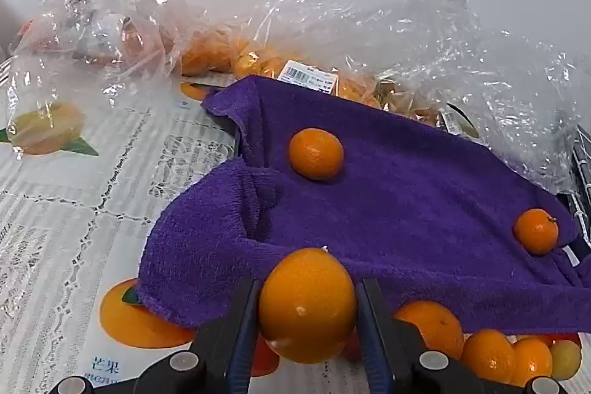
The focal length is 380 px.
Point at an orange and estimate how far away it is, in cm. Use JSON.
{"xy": [307, 305], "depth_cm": 10.2}
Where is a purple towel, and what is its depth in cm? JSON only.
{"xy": [420, 208], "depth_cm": 29.5}
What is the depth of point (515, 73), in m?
0.382
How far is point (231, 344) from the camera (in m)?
0.084
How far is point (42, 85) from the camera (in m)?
0.214
